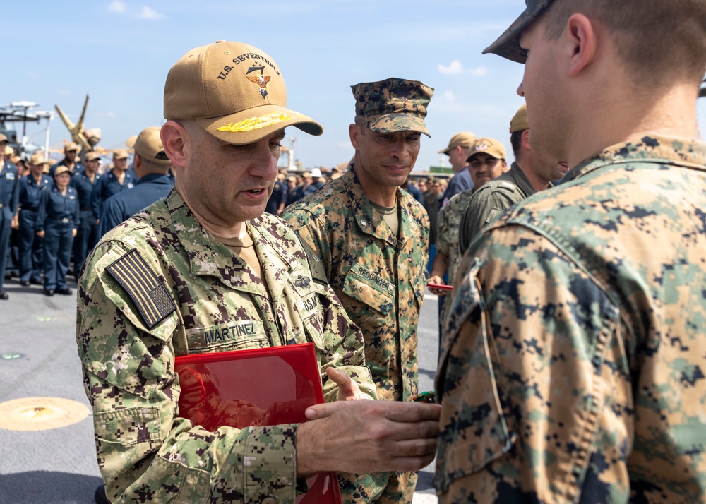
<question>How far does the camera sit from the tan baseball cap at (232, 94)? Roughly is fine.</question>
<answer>approximately 1302 millimetres</answer>
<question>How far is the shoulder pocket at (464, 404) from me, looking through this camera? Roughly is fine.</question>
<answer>approximately 904 millimetres</answer>
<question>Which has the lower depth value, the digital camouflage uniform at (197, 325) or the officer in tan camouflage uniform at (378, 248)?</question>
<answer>the digital camouflage uniform</answer>
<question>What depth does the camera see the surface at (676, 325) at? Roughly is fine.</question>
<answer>approximately 894 millimetres</answer>
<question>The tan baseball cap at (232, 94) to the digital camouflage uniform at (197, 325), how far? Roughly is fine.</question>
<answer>approximately 324 millimetres</answer>
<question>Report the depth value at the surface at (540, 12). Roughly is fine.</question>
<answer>approximately 1031 millimetres</answer>
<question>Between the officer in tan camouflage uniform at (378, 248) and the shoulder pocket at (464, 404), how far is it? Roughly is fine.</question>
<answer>approximately 1130 millimetres</answer>
